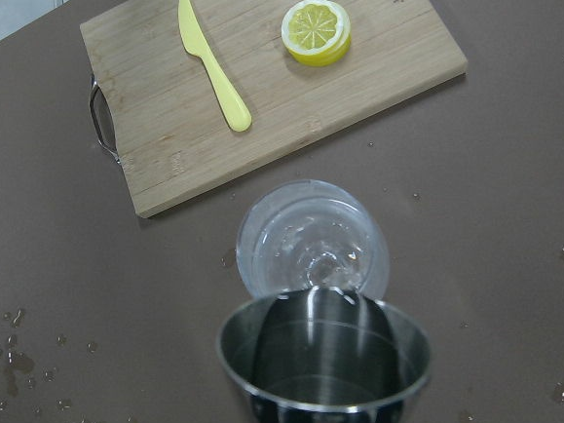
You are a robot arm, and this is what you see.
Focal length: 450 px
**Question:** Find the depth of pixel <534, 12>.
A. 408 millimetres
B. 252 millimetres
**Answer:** A.

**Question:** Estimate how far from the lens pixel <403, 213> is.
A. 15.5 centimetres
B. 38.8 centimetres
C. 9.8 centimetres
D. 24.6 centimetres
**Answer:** B.

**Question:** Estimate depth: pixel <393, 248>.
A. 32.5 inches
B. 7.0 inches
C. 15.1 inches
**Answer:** C.

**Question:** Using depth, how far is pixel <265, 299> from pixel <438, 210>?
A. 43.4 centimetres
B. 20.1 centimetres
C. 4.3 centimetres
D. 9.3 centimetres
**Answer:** B.

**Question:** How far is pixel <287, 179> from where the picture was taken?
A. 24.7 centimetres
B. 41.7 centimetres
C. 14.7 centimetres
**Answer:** B.

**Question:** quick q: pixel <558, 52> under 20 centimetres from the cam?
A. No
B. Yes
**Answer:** A.

